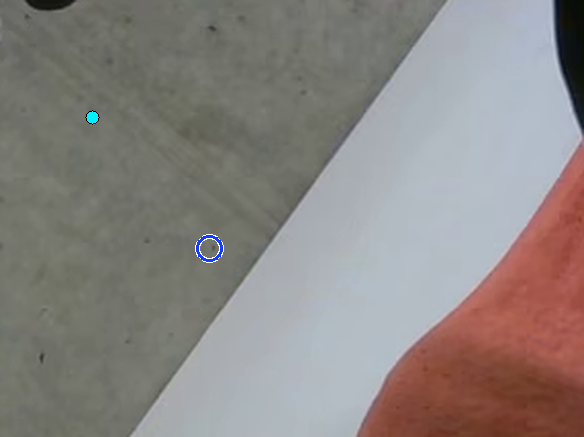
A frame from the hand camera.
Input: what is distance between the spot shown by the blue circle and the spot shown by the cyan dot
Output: Approximately 14.7 cm.
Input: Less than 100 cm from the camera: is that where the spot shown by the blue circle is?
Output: Yes.
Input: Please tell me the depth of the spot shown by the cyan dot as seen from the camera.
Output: The depth is 65.8 cm.
